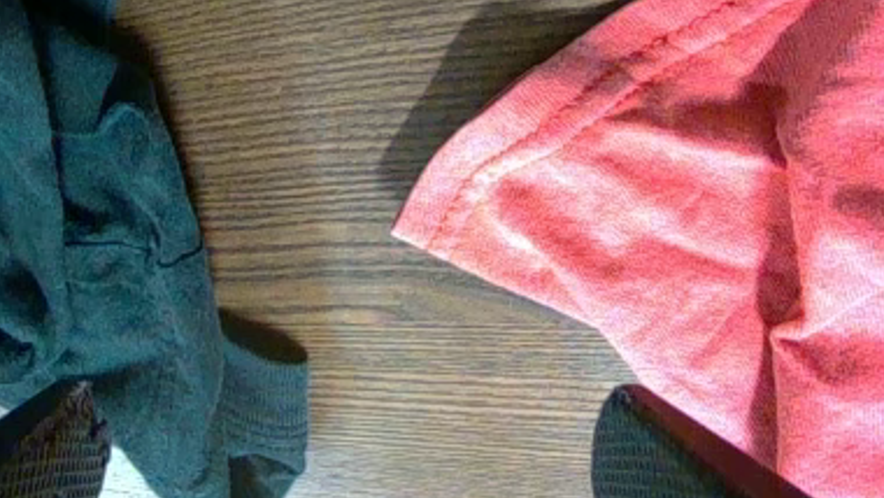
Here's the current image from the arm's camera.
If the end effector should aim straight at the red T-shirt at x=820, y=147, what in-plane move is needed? Translate 8.1 cm to the right and 1.7 cm up.
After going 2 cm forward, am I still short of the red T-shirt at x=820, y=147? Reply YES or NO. YES
